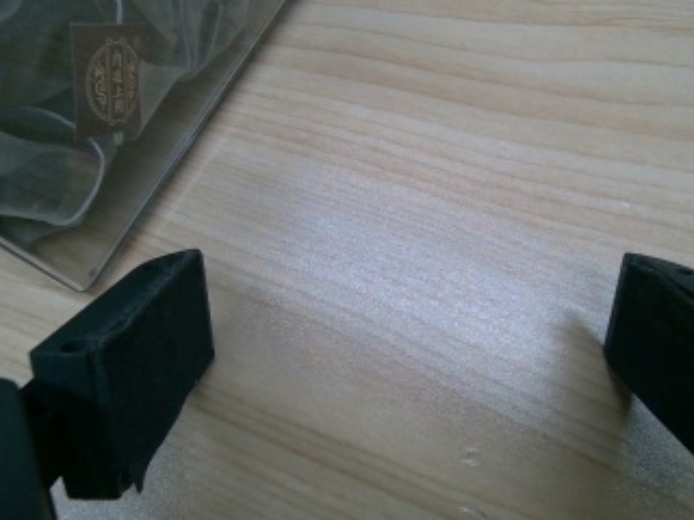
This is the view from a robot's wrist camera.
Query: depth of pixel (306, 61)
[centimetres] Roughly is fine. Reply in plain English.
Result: Looking through the camera, pixel (306, 61) is about 14 cm away.
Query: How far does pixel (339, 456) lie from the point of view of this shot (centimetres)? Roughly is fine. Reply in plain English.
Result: The distance between the lens and pixel (339, 456) is 9 cm.
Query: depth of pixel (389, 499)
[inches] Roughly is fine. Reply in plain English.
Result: Pixel (389, 499) sits 3 in from the camera.
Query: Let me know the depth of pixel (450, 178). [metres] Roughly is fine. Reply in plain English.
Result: Looking through the camera, pixel (450, 178) is about 0.12 m away.
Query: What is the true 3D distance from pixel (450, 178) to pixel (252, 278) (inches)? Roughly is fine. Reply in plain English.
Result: The actual distance between pixel (450, 178) and pixel (252, 278) is close to 2 in.
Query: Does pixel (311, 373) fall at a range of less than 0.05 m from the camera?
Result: no
